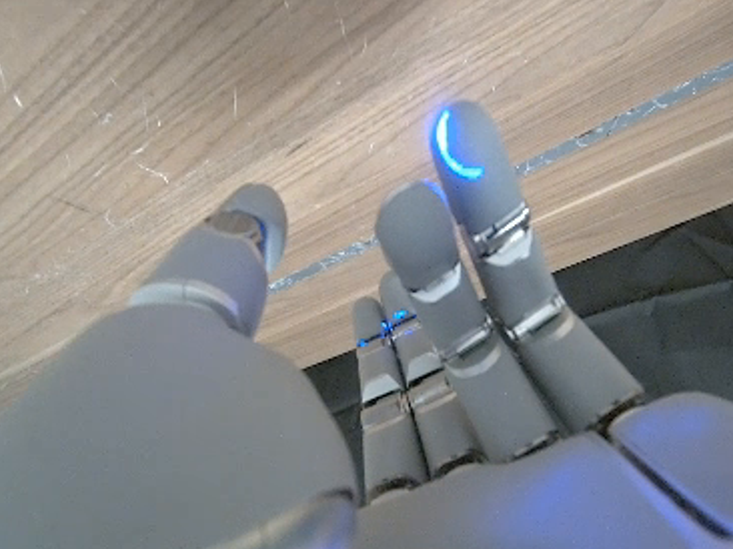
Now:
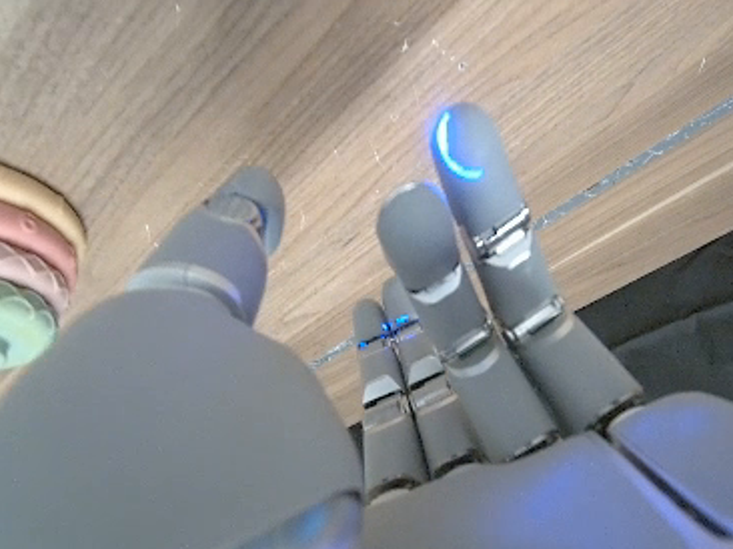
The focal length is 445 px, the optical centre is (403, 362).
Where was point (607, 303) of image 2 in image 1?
[569, 275]
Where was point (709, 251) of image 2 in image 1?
[676, 234]
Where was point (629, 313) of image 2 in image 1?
[589, 289]
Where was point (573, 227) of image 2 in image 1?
[555, 181]
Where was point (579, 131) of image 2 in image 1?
[589, 55]
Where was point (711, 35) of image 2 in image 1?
out of view
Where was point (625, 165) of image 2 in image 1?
[625, 114]
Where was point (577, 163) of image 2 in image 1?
[577, 99]
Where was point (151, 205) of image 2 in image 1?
[8, 30]
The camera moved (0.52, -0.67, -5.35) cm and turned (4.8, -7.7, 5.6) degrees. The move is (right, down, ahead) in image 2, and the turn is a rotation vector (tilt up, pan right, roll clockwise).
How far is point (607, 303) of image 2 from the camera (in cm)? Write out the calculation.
Same point in image 1: (569, 275)
Lens distortion: small, but non-square pixels can throw off triangulation
Depth ~ 60.9 cm
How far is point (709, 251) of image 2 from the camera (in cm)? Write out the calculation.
Same point in image 1: (676, 234)
Lens distortion: small, but non-square pixels can throw off triangulation
Depth ~ 55.2 cm
